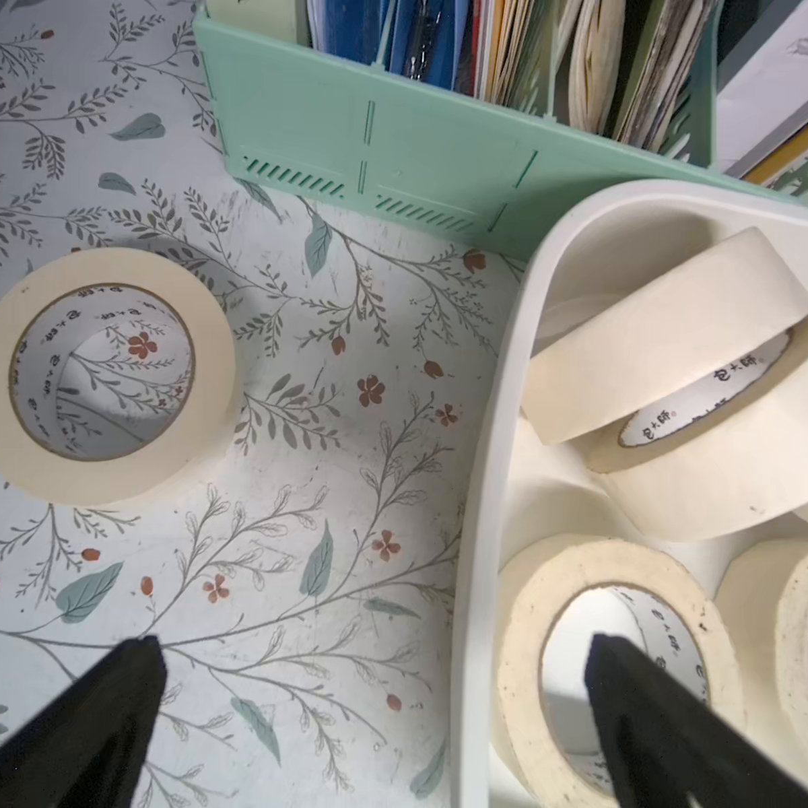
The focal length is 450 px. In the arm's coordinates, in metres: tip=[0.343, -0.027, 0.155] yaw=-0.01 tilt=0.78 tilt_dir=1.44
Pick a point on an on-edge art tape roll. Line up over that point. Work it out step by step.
On-edge art tape roll: at (730, 298)
Spot straight below the gripper: (335, 597)
Gap right in the image: about 0.128 m
Gap up in the image: about 0.097 m
Image right, in the arm's axes = (cos(yaw), sin(yaw)) = (cos(-0.01), sin(-0.01)) = (1.000, -0.010)
Image up, in the arm's axes = (-sin(yaw), cos(yaw)) = (0.010, 1.000)
Move = gap right * image right + gap up * image up = 0.128 * (1.000, -0.010) + 0.097 * (0.010, 1.000) = (0.129, 0.096) m
Target = tip + move = (0.343, -0.027) + (0.129, 0.096) = (0.472, 0.069) m
Distance to move = sqrt(0.129^2 + 0.096^2) = 0.161 m
Lined up before moving (within 0.02 m)? 0.161 >= 0.02, so no
